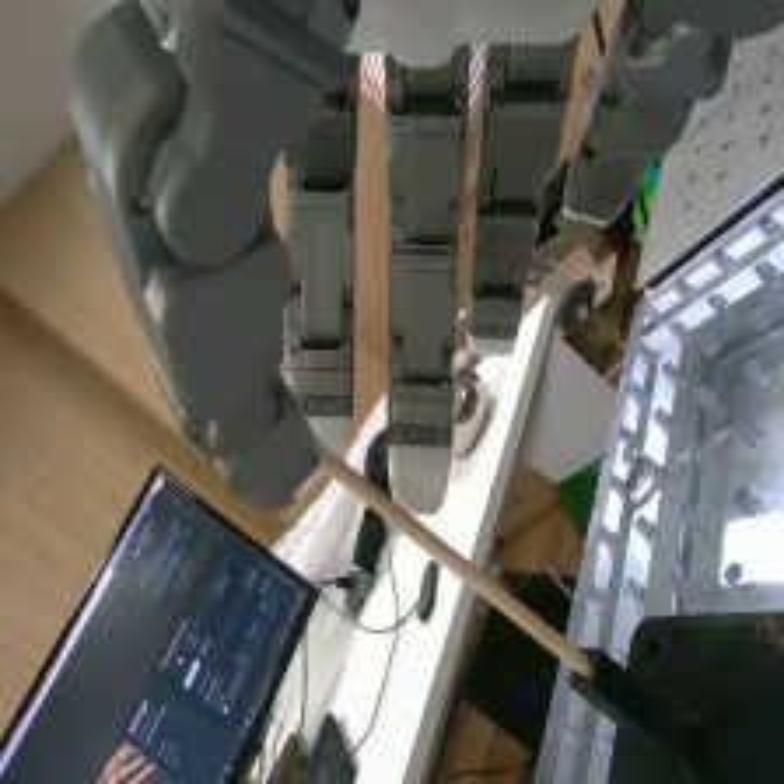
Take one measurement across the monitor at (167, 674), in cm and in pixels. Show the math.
Physical size ≈ 33.0 cm
Opposite edges: (70, 619), (262, 728)
Apparent size = √((262 − 70)² + (728 − 619)²) = 221 px
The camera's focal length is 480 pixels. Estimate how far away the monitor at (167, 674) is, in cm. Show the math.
Distance = focal length × physical size ÷ apparent size = 480 × 33.0 ÷ 221 = 71.7 cm
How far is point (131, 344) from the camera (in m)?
2.494
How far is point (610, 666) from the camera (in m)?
0.153
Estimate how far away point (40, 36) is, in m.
2.168
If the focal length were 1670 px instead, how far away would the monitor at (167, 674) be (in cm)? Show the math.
Distance = focal length × physical size ÷ apparent size = 1670 × 33.0 ÷ 221 = 249.4 cm
